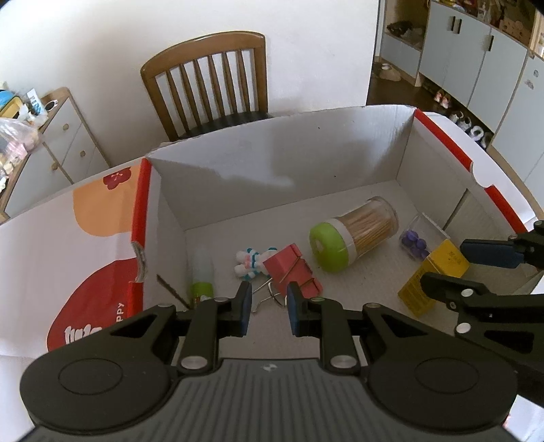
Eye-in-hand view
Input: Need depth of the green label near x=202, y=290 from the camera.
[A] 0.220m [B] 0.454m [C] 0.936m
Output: [A] 0.220m
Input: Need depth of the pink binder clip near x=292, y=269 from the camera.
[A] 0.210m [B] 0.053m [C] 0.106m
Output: [A] 0.210m
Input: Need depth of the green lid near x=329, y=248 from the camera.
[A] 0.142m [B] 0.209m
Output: [B] 0.209m
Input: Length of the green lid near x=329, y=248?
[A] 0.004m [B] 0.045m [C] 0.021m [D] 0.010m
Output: [B] 0.045m
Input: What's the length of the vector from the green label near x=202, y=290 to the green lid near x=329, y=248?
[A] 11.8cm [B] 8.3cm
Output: [A] 11.8cm
